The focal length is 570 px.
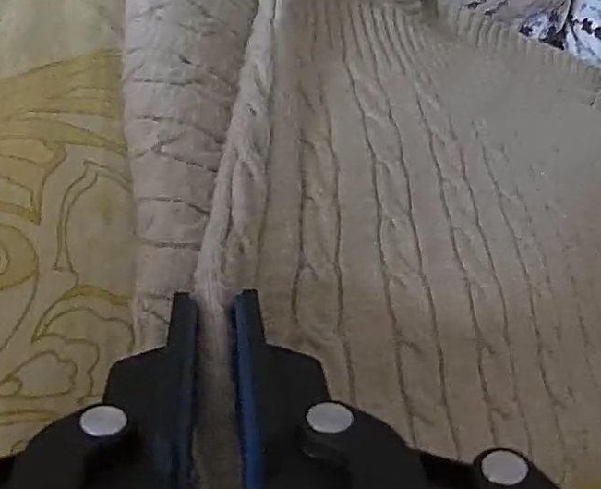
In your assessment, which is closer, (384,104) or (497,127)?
(384,104)

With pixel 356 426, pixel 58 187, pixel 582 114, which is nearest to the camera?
pixel 356 426

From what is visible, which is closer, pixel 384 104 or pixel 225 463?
pixel 225 463

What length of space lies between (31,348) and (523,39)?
12.75 inches

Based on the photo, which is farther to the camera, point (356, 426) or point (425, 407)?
point (425, 407)

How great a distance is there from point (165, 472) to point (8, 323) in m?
0.070

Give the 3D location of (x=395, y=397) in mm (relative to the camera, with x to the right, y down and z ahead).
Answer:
(26, 41, 148)

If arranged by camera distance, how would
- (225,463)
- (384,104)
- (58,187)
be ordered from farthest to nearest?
(384,104)
(58,187)
(225,463)

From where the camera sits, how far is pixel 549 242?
0.700 feet

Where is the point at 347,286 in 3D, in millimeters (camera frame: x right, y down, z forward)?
(13, 12, 159)

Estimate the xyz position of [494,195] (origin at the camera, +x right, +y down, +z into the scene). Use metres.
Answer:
(0.076, -0.017, 0.213)

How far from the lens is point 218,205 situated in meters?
0.143

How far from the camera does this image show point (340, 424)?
8.3 centimetres

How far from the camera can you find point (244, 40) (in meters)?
0.184

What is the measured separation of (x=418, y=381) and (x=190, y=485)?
0.092m

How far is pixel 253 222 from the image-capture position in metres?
0.147

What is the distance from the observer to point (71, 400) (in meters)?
0.120

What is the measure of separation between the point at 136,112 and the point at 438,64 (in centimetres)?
16.0

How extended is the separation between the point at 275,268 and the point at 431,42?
17.2cm

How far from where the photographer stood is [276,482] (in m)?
0.076

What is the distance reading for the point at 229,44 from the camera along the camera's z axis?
17.8cm

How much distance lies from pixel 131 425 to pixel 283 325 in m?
0.069

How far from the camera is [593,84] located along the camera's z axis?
341 mm
